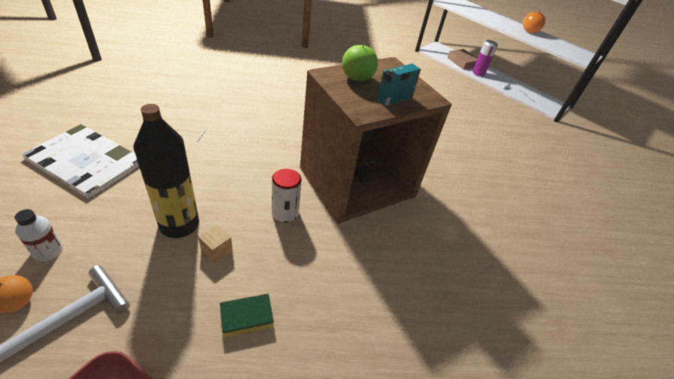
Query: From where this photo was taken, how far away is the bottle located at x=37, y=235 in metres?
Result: around 0.736 meters
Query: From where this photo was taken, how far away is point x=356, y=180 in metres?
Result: around 1.039 meters
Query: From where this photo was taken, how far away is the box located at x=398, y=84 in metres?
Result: around 0.781 meters
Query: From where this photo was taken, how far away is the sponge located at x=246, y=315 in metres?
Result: around 0.729 meters
